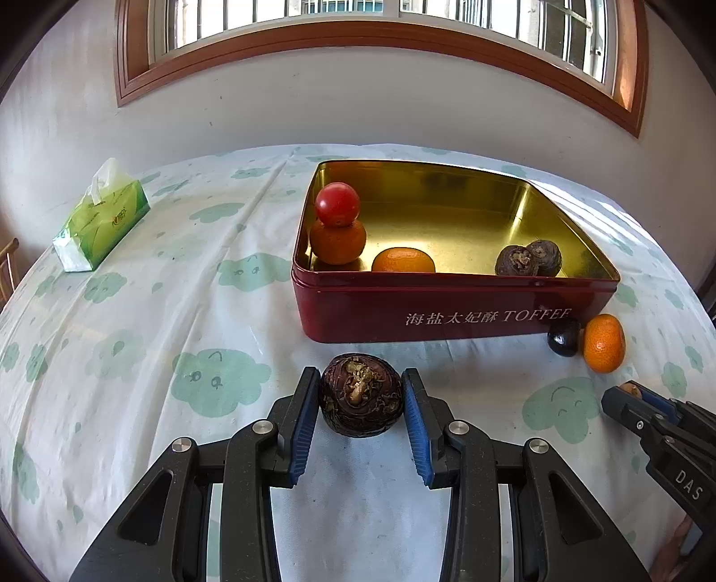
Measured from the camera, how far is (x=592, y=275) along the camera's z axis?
172mm

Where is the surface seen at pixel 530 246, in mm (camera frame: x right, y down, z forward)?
(149, -50, 205)

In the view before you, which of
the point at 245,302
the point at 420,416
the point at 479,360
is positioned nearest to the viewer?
the point at 420,416

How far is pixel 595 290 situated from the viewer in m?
0.138

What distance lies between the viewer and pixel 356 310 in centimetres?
13.9

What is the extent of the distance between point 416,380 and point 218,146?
72.7cm

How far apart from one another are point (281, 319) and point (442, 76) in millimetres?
610

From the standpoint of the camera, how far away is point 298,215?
0.262 metres

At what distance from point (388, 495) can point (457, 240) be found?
0.701ft

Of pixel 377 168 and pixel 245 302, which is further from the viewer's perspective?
pixel 377 168

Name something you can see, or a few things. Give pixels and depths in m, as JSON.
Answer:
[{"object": "table", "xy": [157, 336], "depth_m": 0.154}, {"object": "dark chestnut", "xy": [360, 394], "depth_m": 0.101}, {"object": "tin", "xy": [448, 314], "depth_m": 0.145}, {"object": "tomato", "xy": [337, 204], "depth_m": 0.170}]

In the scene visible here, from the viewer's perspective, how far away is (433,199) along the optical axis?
10.89 inches

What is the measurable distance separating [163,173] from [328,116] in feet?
1.242

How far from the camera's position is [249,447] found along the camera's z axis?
6.6 cm

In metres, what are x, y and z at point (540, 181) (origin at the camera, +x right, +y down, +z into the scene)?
(0.347, -0.234, 0.409)

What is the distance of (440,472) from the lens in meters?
0.063

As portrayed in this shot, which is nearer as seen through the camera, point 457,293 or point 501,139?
point 457,293

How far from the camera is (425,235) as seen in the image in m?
0.241
